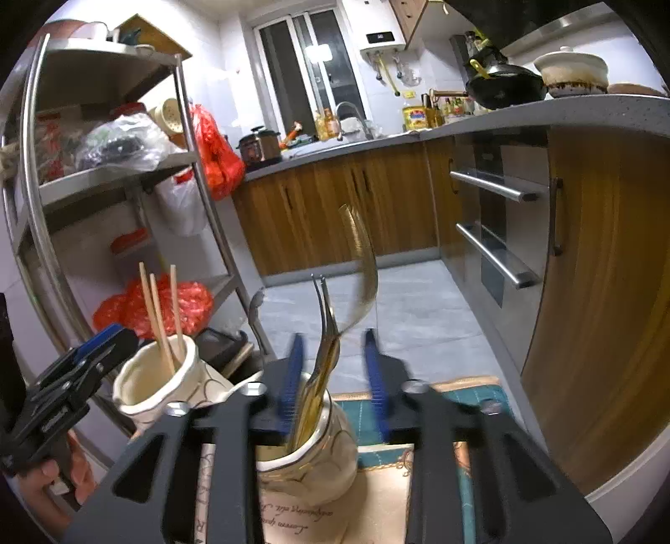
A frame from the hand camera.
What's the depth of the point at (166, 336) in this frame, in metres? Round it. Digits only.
0.17
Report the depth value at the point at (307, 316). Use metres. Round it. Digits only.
1.35
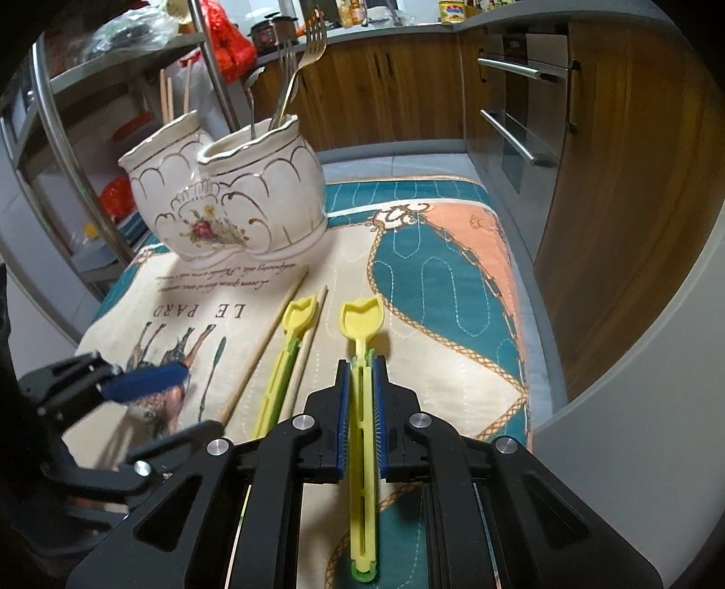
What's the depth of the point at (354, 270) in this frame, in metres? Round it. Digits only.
0.19
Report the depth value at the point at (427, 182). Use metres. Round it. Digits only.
0.25
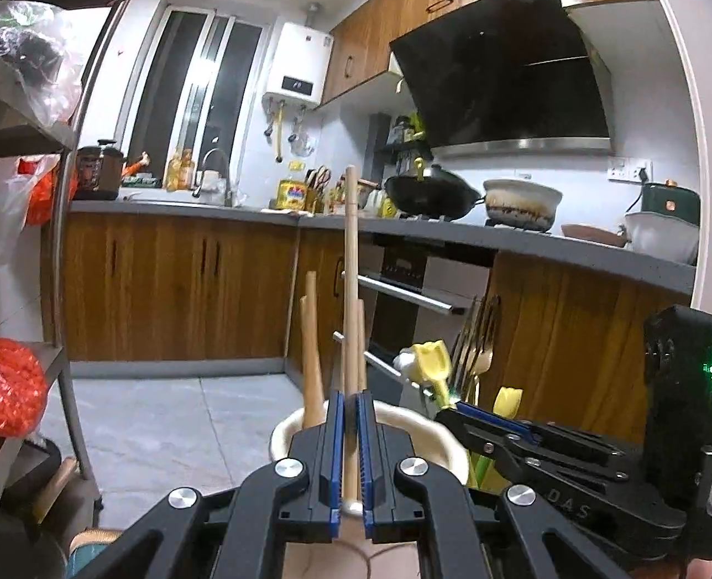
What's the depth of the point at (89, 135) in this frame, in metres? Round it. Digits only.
1.22
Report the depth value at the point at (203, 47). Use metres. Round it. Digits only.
1.62
